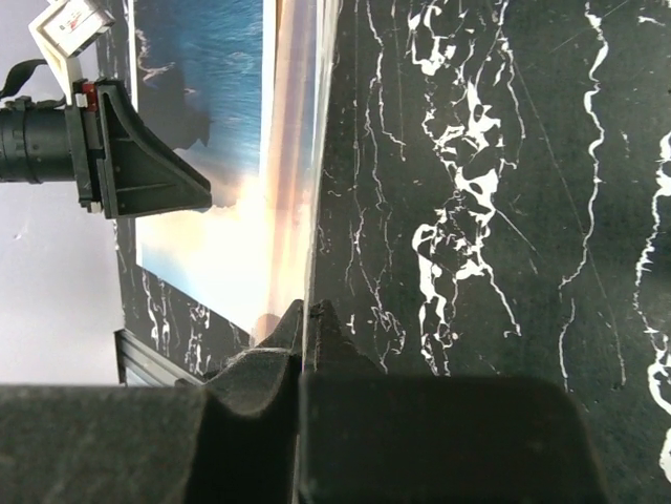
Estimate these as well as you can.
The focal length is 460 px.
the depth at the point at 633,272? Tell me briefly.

Relative to the camera, the point at 633,272 sits at a depth of 21.7 cm.

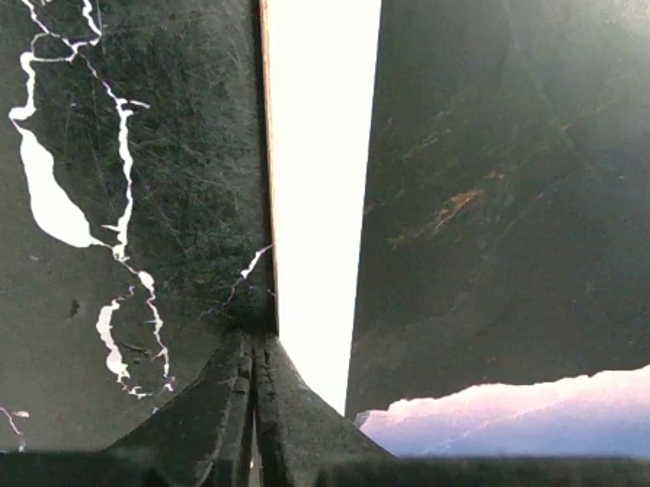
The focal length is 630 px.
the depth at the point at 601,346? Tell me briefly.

Relative to the camera, the point at 601,346 sits at a depth of 17.2 cm.

